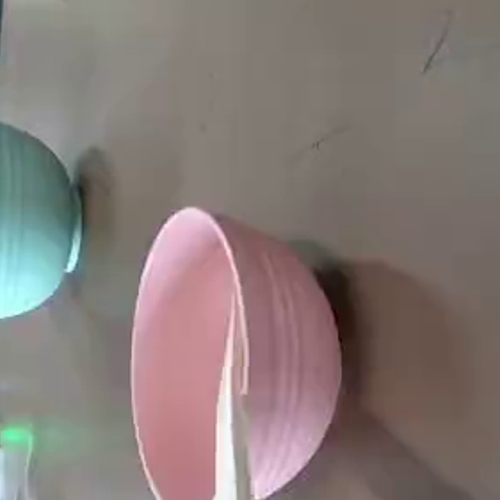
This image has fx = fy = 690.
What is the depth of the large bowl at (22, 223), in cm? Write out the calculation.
True size ≈ 16.2 cm
Opposite edges: (21, 132), (21, 312)
Size in pixels = 312 − 132 = 180 px
Distance = focal length × true size / size in pixels = 690 × 16.2 / 180 = 62.1 cm
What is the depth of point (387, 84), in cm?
24.7
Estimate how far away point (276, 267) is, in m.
0.238
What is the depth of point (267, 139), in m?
0.328
